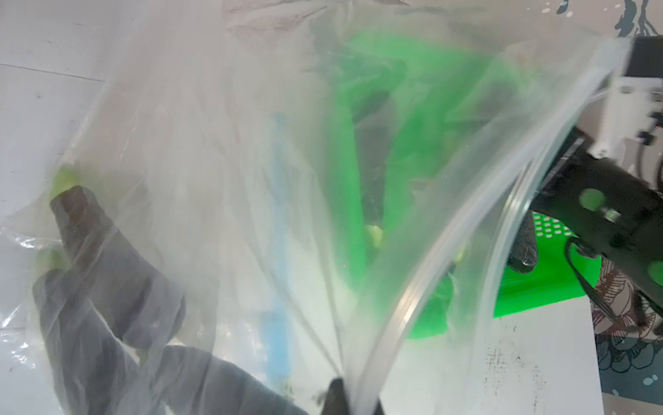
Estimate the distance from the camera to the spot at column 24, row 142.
30.3cm
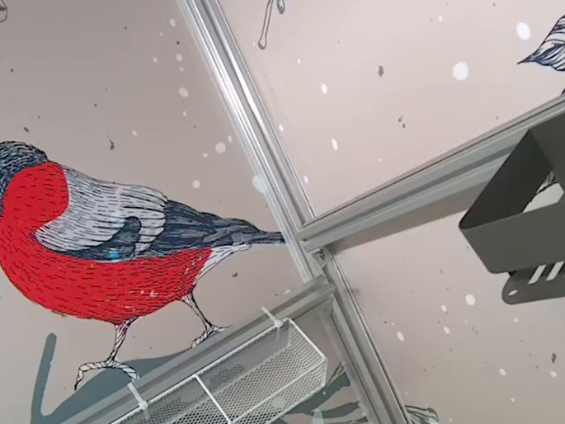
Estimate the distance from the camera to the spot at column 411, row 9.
55.5cm
